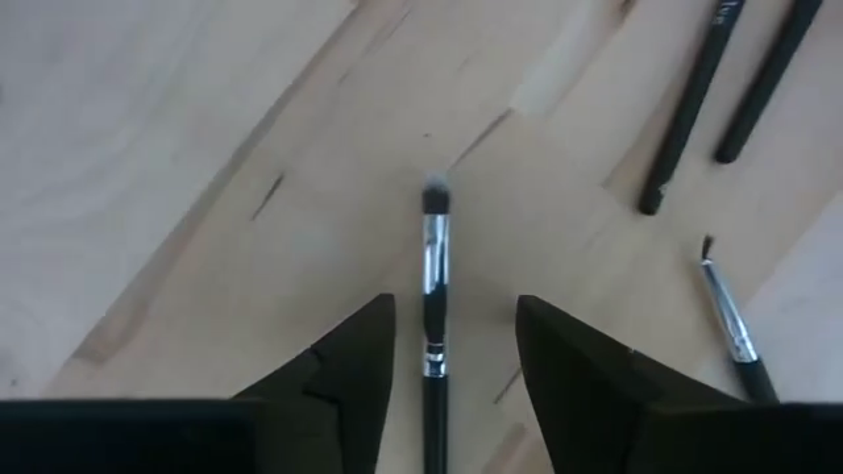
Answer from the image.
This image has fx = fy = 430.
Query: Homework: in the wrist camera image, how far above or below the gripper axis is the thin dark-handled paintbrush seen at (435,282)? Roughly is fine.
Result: Roughly 1 cm up.
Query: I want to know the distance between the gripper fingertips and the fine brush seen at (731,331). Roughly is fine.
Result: roughly 7 cm
